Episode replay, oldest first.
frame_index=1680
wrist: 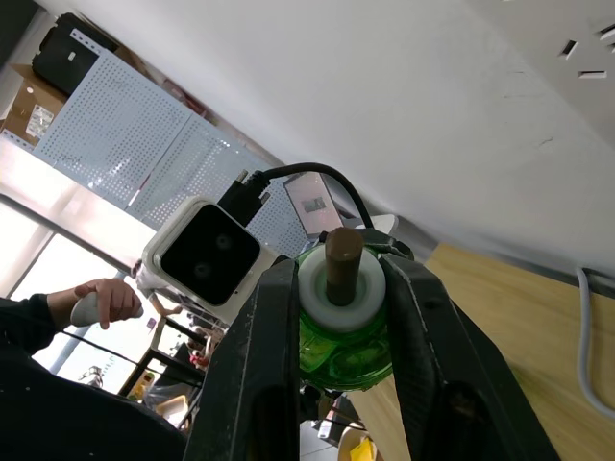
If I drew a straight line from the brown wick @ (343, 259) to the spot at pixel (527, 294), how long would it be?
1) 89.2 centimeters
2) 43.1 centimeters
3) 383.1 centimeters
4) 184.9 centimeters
2) 43.1 centimeters
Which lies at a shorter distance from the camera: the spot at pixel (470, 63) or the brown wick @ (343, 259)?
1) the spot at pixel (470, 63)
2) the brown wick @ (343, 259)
2) the brown wick @ (343, 259)
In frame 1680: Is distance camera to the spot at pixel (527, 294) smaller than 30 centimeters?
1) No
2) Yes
1) No
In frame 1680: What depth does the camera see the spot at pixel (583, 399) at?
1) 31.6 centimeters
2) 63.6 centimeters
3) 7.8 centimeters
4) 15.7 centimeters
1) 31.6 centimeters
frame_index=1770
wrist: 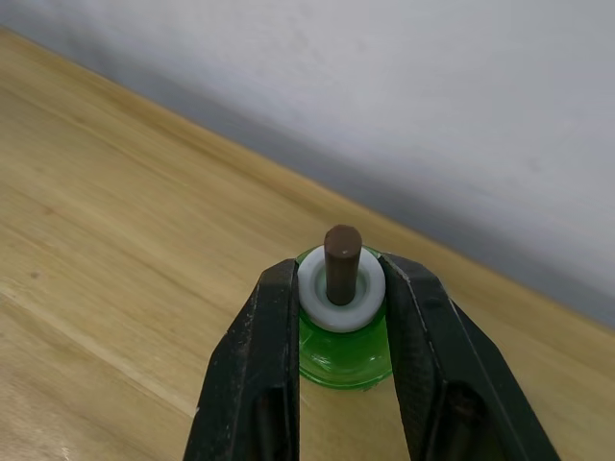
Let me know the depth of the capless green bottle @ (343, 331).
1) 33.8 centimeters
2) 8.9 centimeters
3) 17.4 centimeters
2) 8.9 centimeters
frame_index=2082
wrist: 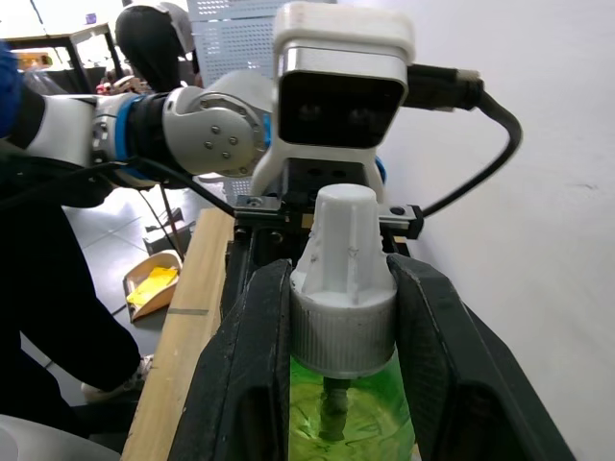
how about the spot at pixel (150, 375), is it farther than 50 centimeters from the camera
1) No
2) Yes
1) No
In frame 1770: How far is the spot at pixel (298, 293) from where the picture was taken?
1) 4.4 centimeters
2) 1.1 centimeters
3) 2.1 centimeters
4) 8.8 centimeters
4) 8.8 centimeters
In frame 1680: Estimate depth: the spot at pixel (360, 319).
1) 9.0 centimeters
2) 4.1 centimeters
1) 9.0 centimeters
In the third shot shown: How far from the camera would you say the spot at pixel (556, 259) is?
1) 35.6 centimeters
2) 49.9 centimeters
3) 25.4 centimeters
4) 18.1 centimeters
3) 25.4 centimeters
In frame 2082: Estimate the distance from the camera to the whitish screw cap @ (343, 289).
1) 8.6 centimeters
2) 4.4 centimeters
1) 8.6 centimeters
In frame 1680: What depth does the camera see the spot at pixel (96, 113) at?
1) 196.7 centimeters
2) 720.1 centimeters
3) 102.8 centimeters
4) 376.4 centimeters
3) 102.8 centimeters
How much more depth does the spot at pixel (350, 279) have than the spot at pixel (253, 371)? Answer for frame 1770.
2.1 centimeters
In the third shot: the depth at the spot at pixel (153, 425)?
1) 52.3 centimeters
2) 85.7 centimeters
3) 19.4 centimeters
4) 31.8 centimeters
4) 31.8 centimeters
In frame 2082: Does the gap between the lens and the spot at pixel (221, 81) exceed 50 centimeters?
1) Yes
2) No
2) No
